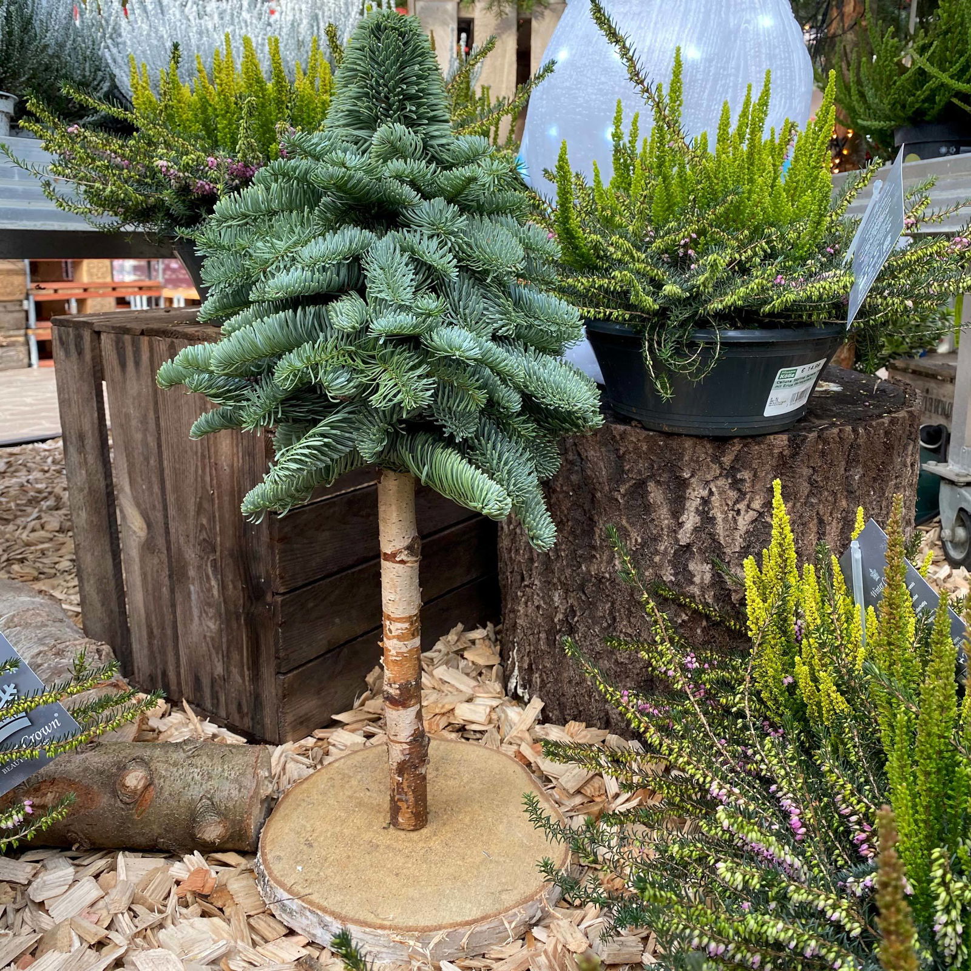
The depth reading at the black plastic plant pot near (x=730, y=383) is 124 centimeters.
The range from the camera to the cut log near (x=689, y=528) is 132 centimeters.
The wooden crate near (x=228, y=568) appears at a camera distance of 138 centimeters.
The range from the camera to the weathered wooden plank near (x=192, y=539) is 141 centimeters.
